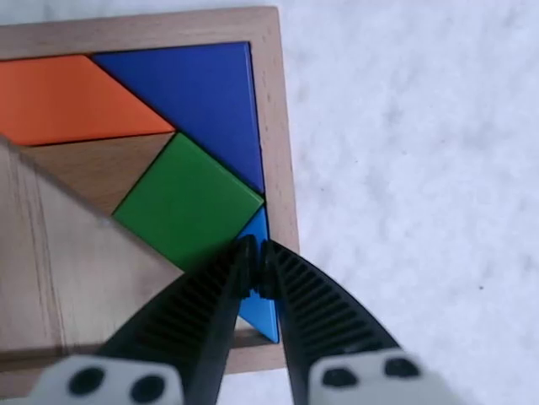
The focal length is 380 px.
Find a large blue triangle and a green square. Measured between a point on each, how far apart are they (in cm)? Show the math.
Large blue triangle: pixel (201, 94), depth ≈ 12.5 cm
Green square: pixel (189, 207), depth ≈ 12.9 cm
Difference across the image ≈ 3.8 cm
Depth difference = 12.9 − 12.5 = 0.4 cm
Straight-line distance = √(difference across the image² + depth difference²) = √(3.8² + 0.4²) = 3.8 cm
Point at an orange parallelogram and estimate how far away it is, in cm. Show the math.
Location: (68, 97)
Edge pixels: (80, 55), (87, 140)
Span in the image = √((87 − 80)² + (140 − 55)²) = 85 px
Real span ≈ 2.6 cm
Distance from the camera = focal length × real span / span in the image = 380 × 2.6 / 85 = 11.6 cm
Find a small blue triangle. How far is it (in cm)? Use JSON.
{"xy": [262, 307], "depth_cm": 13.6}
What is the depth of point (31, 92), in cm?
11.7
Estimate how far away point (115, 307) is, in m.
0.138
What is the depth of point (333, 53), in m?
0.136
